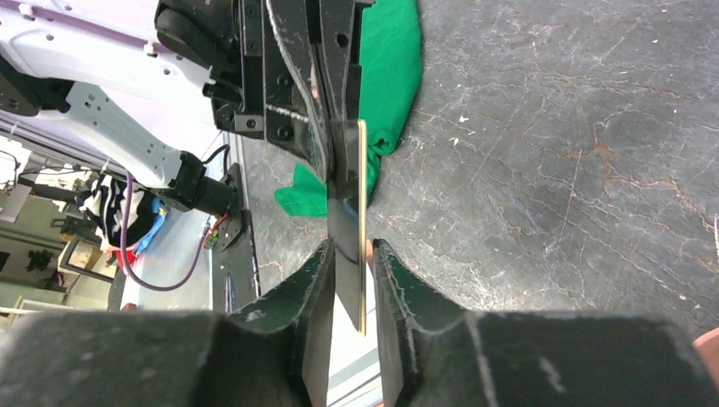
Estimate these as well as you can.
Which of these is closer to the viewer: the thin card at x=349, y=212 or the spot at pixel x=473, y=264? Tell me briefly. The thin card at x=349, y=212, it seems.
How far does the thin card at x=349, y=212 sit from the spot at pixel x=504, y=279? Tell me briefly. Roughly 175 millimetres in a straight line.
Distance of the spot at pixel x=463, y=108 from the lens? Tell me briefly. 373 millimetres from the camera.
